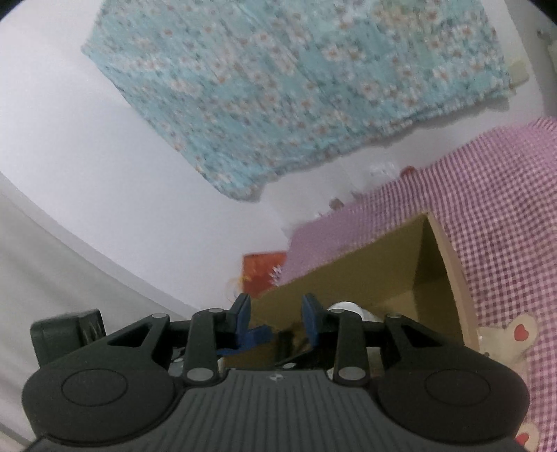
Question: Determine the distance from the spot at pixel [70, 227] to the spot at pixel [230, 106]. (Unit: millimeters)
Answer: They're about 677 millimeters apart.

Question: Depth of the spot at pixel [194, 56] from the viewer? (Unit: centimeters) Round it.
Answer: The spot at pixel [194, 56] sits about 66 centimeters away.

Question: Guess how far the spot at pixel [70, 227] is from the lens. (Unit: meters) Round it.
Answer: It's about 0.65 meters away.

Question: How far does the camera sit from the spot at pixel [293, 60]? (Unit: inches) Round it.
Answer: It's roughly 25 inches from the lens.

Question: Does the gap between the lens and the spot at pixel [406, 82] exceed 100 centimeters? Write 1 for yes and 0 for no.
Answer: 0

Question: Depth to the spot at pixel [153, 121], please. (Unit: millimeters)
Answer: I'd say 927 millimeters.

